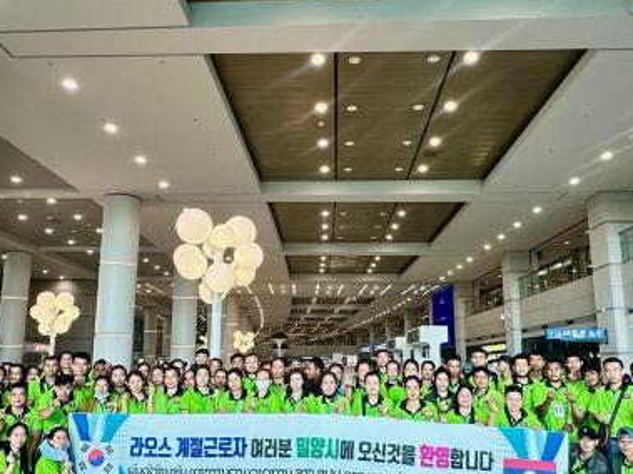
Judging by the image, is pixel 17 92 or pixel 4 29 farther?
pixel 17 92

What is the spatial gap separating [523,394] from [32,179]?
14.5m

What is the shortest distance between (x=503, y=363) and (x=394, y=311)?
133 feet

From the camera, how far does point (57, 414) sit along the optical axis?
6.27 meters

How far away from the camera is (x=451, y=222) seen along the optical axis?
65.4ft

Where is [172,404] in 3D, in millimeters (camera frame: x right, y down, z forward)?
(-1782, 2094, 6596)

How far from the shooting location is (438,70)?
1017 centimetres

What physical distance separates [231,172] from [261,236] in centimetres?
634

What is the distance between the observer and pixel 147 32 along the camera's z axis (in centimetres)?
845

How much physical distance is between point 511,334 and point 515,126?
48.7 feet

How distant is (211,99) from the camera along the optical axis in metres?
10.6

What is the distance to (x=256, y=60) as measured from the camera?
32.2ft

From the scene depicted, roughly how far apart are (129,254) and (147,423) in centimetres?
1018

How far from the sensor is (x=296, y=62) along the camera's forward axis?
9847 millimetres

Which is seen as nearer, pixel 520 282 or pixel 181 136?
pixel 181 136

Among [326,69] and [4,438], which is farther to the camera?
[326,69]

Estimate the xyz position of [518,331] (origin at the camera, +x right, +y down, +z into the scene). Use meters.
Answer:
(9.33, 4.38, 24.34)

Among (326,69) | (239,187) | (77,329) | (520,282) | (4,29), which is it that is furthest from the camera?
(77,329)

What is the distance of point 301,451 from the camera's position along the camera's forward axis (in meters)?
5.47

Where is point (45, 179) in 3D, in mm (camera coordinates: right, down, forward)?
(-7722, -1616, 15579)

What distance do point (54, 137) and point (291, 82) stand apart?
5724 millimetres

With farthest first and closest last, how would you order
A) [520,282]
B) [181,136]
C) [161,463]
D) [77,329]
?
[77,329], [520,282], [181,136], [161,463]

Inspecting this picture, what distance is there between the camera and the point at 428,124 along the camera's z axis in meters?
12.6
